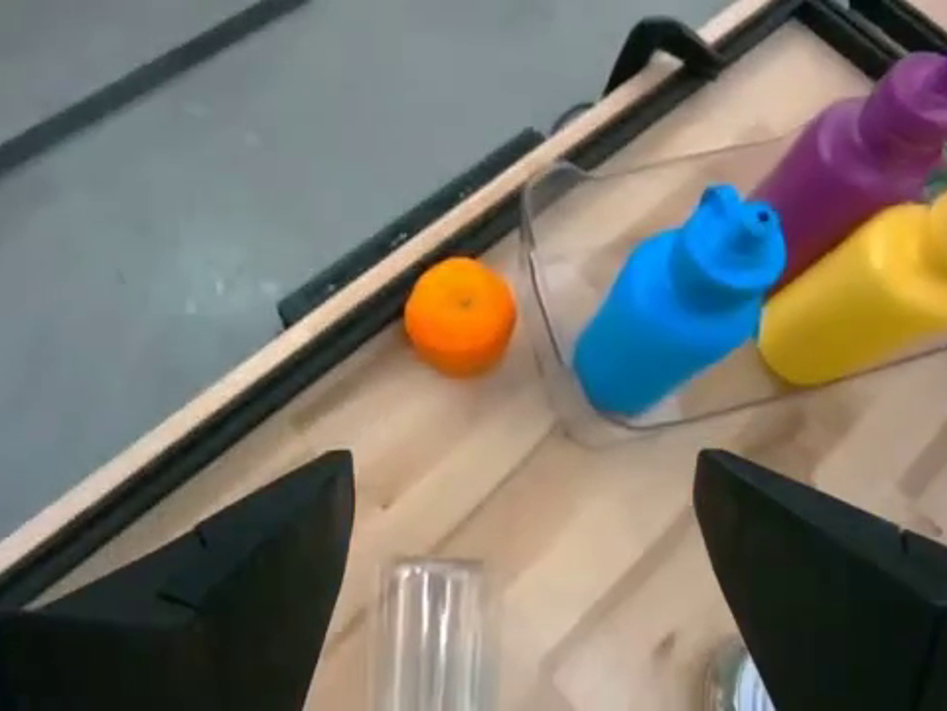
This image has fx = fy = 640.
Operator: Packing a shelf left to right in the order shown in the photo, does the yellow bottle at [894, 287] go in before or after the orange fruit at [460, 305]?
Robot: after
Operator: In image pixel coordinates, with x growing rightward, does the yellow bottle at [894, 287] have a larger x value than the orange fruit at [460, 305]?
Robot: yes
